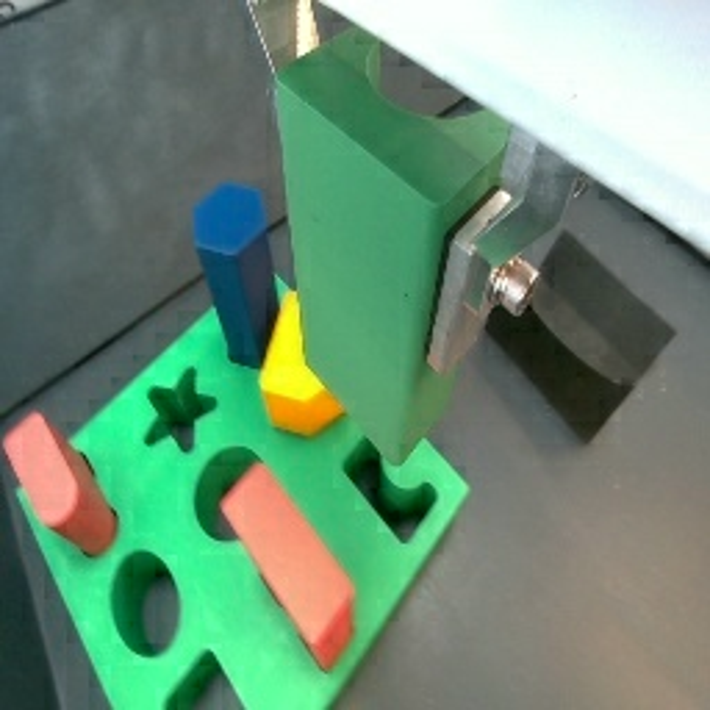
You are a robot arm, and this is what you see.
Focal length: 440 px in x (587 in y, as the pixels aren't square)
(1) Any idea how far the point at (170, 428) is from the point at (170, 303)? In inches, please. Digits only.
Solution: 4.3
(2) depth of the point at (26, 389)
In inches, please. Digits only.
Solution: 15.3
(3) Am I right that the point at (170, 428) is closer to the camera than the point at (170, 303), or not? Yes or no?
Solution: Yes
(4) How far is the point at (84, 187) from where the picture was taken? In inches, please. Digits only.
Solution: 15.4
